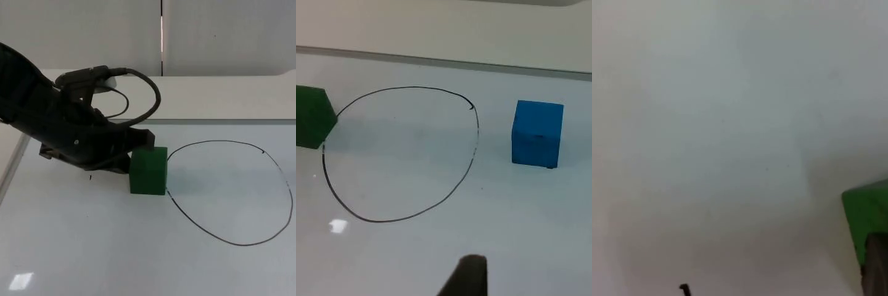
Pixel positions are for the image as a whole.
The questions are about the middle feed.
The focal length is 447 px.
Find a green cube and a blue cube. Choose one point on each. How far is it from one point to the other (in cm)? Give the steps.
Green cube: pixel (301, 115), depth ~ 47.9 cm
Blue cube: pixel (537, 133), depth ~ 43.9 cm
Gap in the image plane ~ 24.8 cm
Depth gap = 47.9 - 43.9 = 4.0 cm
Total distance = sqrt(gap in the image plane**2 + depth gap**2) = sqrt(24.8**2 + 4.0**2) = 25.1 cm
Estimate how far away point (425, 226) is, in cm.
43.3
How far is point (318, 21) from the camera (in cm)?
69.6
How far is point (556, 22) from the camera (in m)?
0.661
